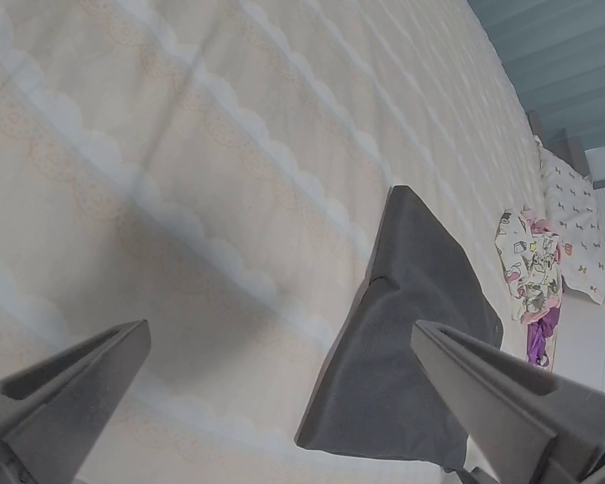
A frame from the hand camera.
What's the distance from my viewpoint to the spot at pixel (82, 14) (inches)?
3.7in
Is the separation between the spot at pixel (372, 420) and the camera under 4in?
nope
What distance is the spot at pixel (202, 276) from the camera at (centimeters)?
14.4cm
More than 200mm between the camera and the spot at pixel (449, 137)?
yep
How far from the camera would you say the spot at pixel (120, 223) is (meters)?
0.117m
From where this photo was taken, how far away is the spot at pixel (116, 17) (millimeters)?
107mm
